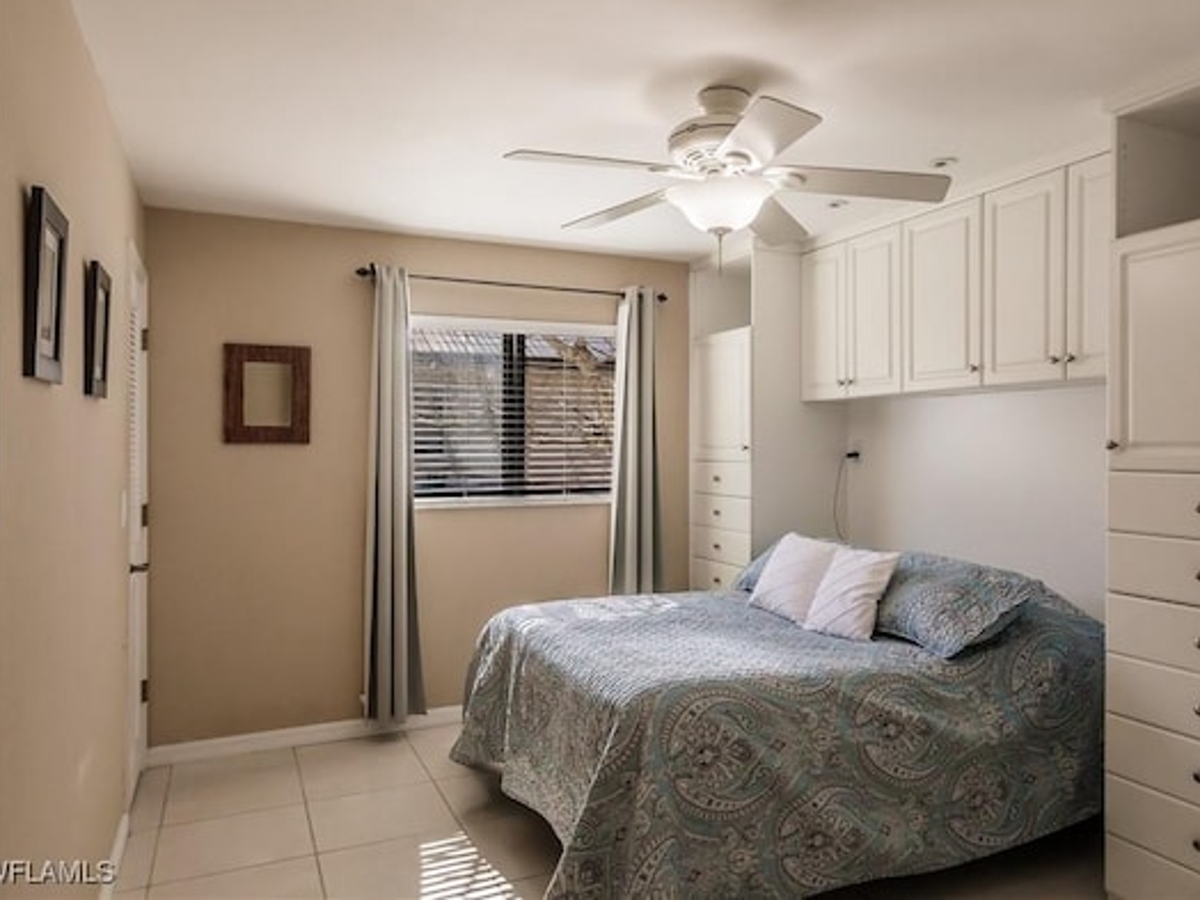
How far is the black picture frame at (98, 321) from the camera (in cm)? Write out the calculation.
Opposite edges: (98, 261), (98, 399)
Real size ≈ 36.9 cm
Size in the image = 399 - 261 = 138 px
Focal length ≈ 910 px
Distance from the camera = focal length * real size / size in the image = 910 * 36.9 / 138 = 243.3 cm
